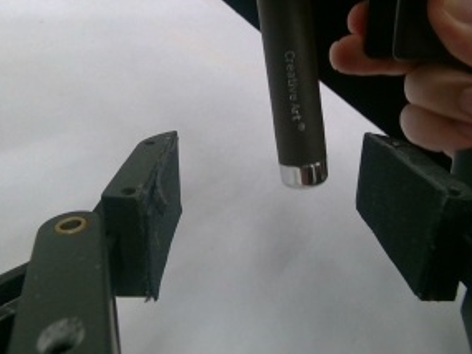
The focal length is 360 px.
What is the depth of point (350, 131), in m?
0.345
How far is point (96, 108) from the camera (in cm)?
21.1
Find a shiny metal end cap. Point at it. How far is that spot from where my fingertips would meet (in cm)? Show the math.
Where the fingertips would meet: pixel (265, 162), depth ≈ 11.2 cm
Shiny metal end cap: pixel (305, 176), depth ≈ 13.4 cm
Ahead = object depth - fingertip depth = 13.4 - 11.2 = 2.2 cm
Right of the fingertips ≈ 1.7 cm
Down from the fingertips ≈ 0.6 cm
Straight-line distance = √(ahead² + right² + down²) = √(2.2² + 1.7² + 0.6²) = 2.8 cm
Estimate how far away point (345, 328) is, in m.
0.188
